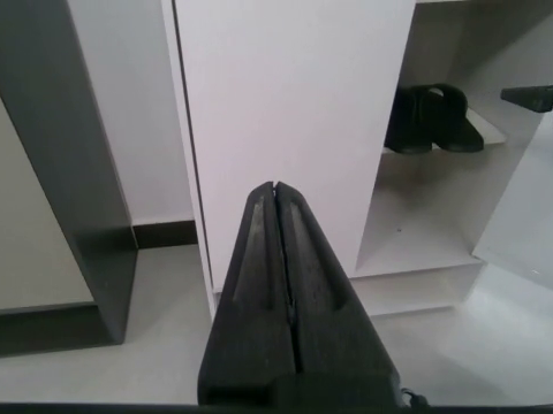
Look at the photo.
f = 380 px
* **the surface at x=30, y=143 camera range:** 15.2 inches.
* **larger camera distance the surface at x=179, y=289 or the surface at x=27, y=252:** The surface at x=179, y=289.
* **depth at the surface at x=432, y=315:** 27.8 inches.
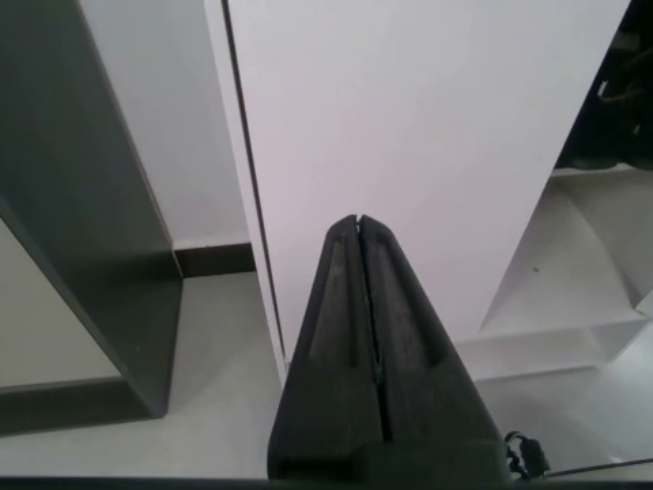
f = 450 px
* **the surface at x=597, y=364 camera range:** 24.1 inches.
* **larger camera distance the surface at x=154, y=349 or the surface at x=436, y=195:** The surface at x=154, y=349.
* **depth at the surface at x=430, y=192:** 13.4 inches.
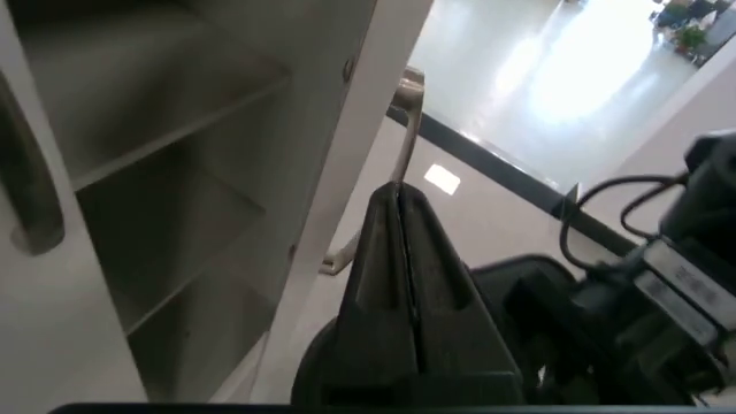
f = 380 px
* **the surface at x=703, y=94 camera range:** 43.8 inches.
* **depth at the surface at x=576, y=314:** 8.6 inches.
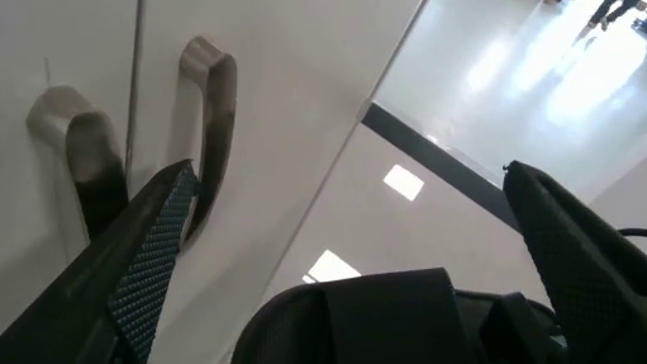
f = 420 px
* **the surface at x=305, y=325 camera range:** 8.9 inches.
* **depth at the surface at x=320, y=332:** 8.8 inches.
